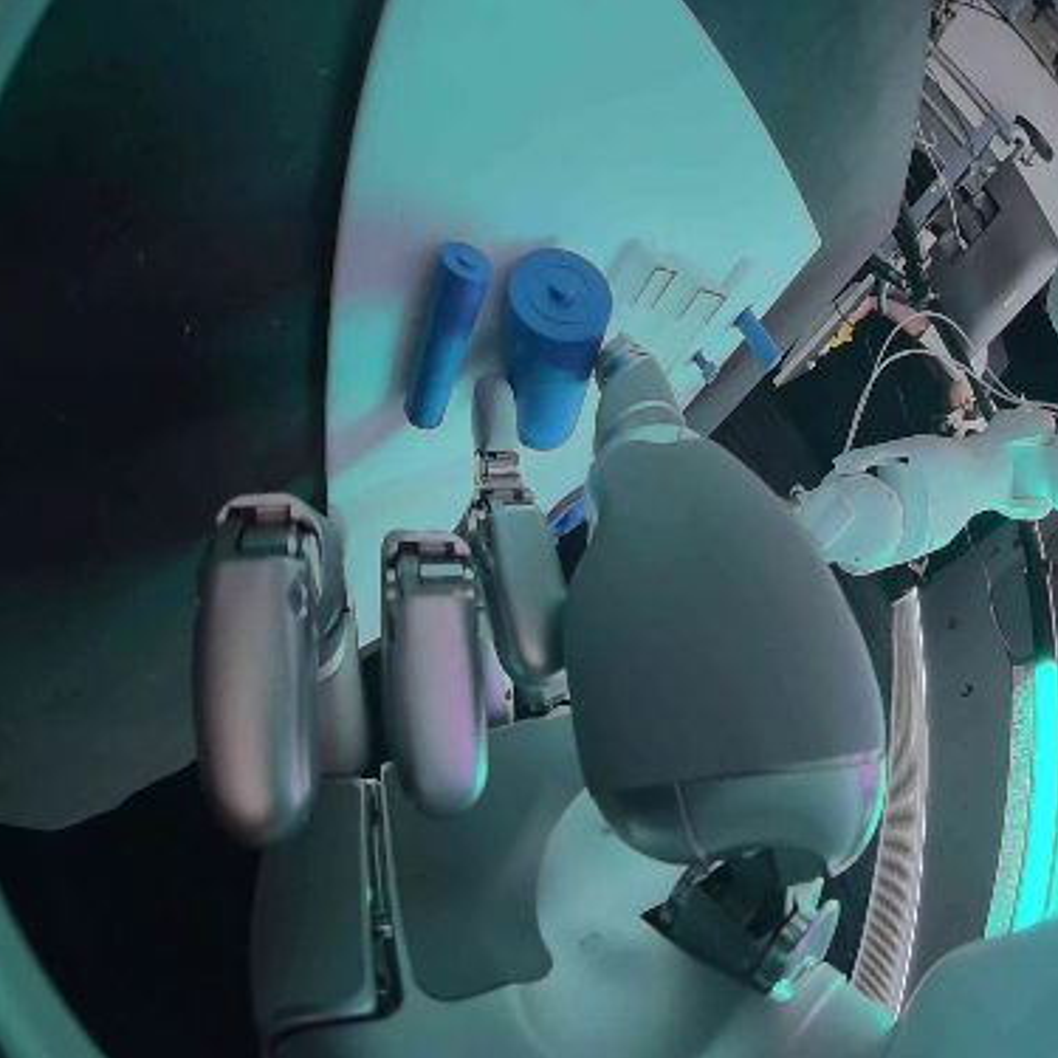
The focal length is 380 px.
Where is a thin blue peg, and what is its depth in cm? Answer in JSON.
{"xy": [444, 331], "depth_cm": 9.5}
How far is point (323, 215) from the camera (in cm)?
6.6
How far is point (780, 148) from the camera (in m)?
0.14
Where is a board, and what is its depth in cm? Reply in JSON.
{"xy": [574, 71], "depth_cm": 7.2}
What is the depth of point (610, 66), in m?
0.07
